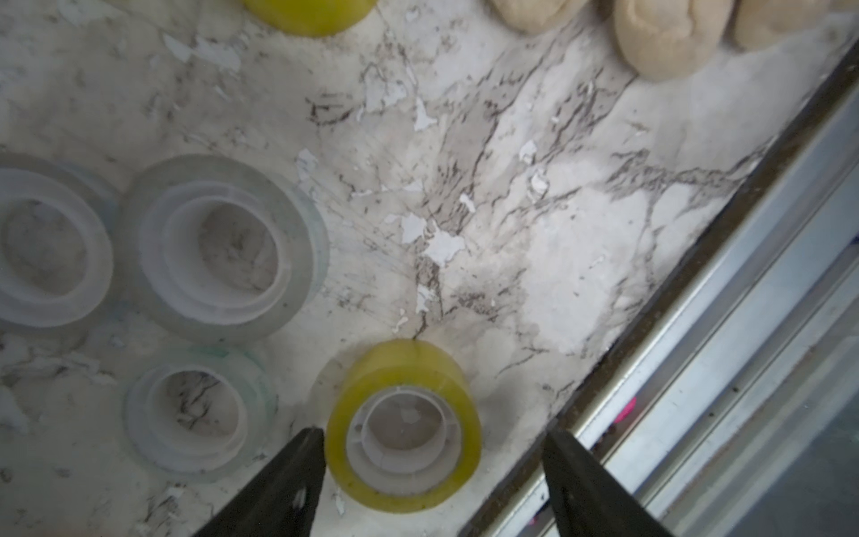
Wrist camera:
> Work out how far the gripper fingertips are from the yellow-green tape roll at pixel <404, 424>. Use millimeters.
16 mm
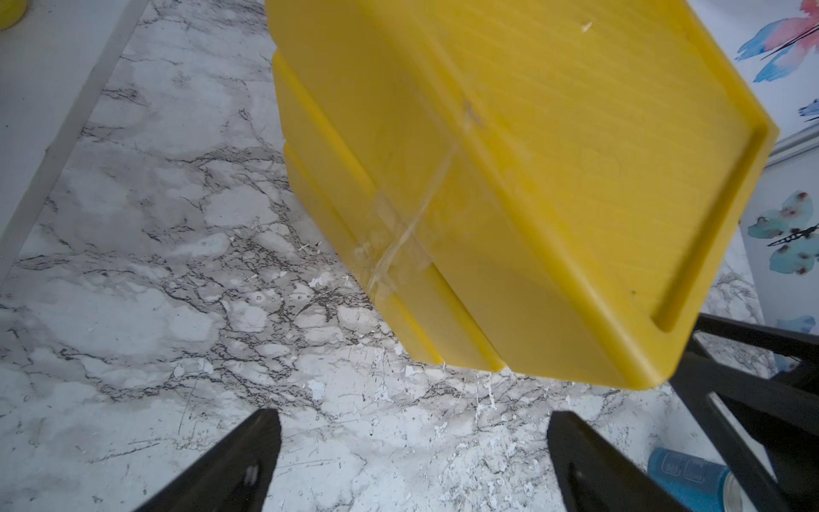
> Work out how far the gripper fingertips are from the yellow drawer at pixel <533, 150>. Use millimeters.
92 mm
